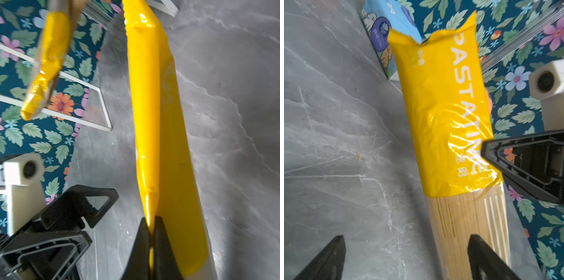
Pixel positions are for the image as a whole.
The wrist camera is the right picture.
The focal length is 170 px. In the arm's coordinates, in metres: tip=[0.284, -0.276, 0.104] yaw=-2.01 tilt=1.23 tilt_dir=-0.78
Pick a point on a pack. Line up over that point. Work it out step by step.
Pack: at (442, 103)
Going straight down, the gripper lands at: (336, 259)
Error right in the image ≈ 0.024 m
Error up in the image ≈ 0.114 m
Image right, in the arm's axes = (cos(yaw), sin(yaw)) = (cos(-2.01), sin(-2.01)) = (-0.425, -0.905)
Image up, in the arm's axes = (-sin(yaw), cos(yaw)) = (0.905, -0.425)
Move = error right * image right + error up * image up = 0.024 * (-0.425, -0.905) + 0.114 * (0.905, -0.425) = (0.093, -0.070) m
Goal = tip + move = (0.284, -0.276) + (0.093, -0.070) = (0.377, -0.346) m
Length of the move = sqrt(0.093^2 + (-0.070)^2) = 0.116 m
Lined up to begin with (within 0.02 m)? 0.116 >= 0.02, so no
